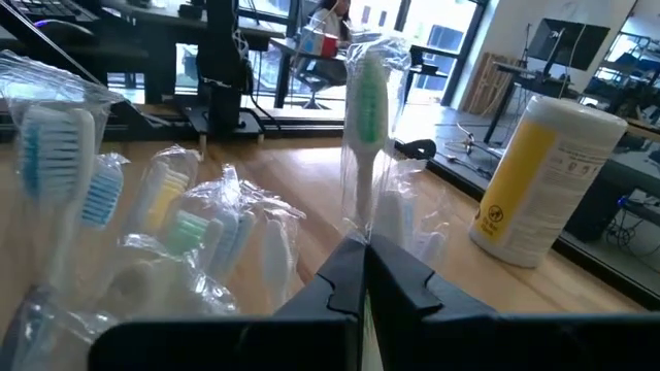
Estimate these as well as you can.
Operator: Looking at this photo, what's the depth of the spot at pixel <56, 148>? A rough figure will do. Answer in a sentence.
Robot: The spot at pixel <56, 148> lies at roughly 10 cm from the camera.
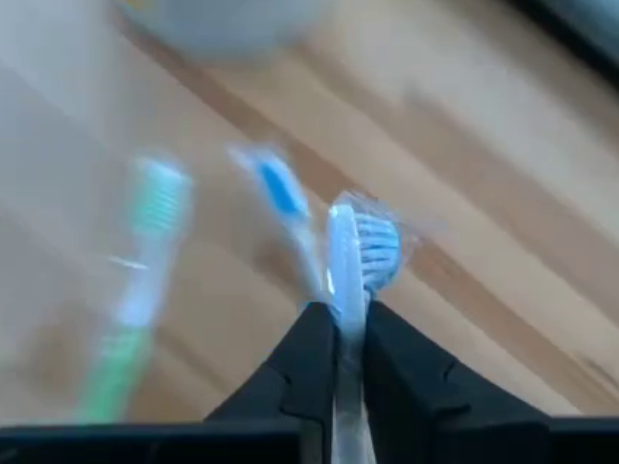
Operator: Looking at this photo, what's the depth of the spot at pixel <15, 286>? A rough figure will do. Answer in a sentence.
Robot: The spot at pixel <15, 286> lies at roughly 17 cm from the camera.
